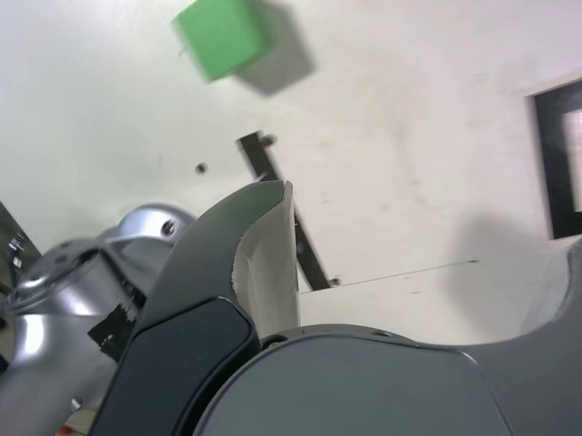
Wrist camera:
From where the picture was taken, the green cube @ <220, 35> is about 20.2 centimeters away.
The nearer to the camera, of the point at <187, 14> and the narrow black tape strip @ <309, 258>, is the point at <187, 14>.
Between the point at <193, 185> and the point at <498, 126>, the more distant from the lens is the point at <193, 185>.
